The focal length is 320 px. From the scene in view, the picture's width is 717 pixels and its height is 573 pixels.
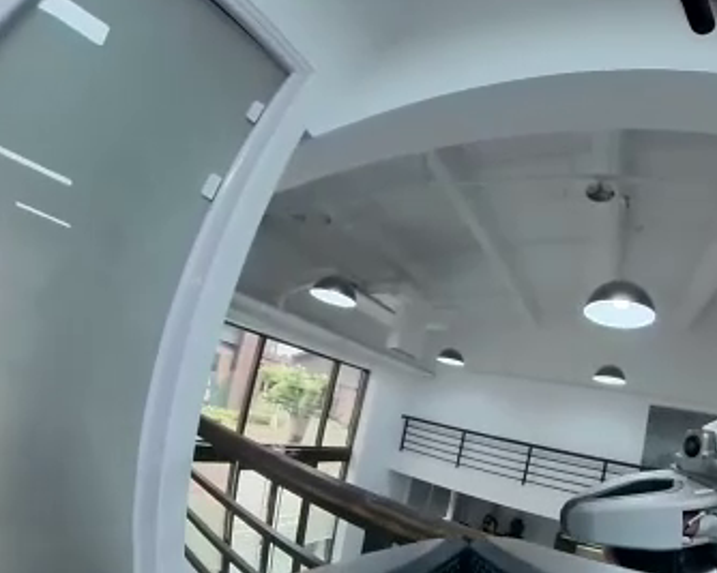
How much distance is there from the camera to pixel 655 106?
64.1 centimetres

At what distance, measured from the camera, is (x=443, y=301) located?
5.269m

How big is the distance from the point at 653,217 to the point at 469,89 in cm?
304.1

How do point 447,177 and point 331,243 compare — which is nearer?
point 447,177

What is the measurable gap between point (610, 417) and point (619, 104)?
6073 mm

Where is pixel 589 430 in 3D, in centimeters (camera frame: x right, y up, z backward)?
(421.5, -255.5, -454.5)

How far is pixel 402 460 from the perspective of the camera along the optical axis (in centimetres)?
663.5

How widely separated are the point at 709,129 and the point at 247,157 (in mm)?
1439

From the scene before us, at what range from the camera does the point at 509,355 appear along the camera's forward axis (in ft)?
18.776

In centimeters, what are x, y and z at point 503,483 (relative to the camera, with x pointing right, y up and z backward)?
(272.6, -390.4, -516.3)

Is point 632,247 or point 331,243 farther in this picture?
point 331,243

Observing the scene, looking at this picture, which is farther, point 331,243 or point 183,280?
point 331,243

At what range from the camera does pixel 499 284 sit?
4.593 metres

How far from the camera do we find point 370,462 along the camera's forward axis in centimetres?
637.5

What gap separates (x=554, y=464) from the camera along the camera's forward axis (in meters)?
4.708

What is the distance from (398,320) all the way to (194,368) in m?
3.552

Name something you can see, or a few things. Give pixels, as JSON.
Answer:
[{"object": "grey panel", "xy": [20, 335]}]

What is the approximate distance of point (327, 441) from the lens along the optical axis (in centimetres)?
608.4
